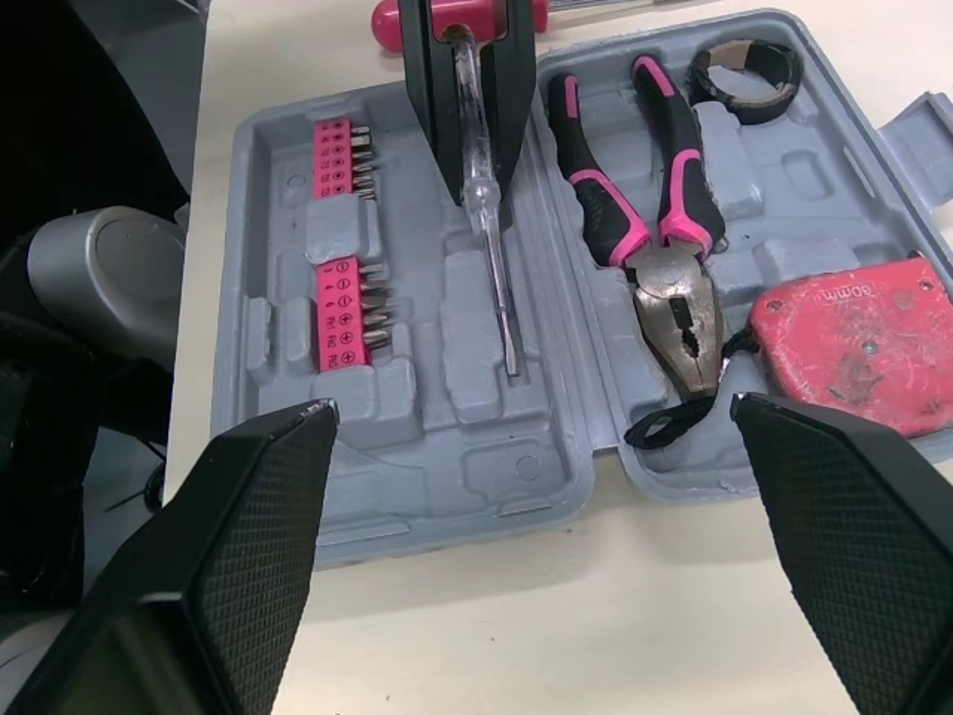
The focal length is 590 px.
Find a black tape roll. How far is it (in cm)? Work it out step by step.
Position in the image: (776, 63)
Edges: (688, 82), (800, 82)
Size in pixels = 800 - 688 = 112 px
Actual size: about 4.3 cm
Depth = focal length * actual size / size in pixels = 590 * 4.3 / 112 = 22.7 cm
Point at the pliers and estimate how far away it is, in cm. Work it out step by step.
Position in the image: (673, 291)
Edges: (588, 248), (719, 212)
Size in pixels = sqrt((719 - 588)^2 + (248 - 212)^2) = 136 px
Actual size: about 4.7 cm
Depth = focal length * actual size / size in pixels = 590 * 4.7 / 136 = 20.4 cm
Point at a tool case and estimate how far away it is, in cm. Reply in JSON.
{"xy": [454, 450], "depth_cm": 19.2}
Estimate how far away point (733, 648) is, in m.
0.16
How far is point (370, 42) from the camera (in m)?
0.30
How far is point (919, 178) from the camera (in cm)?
20.1
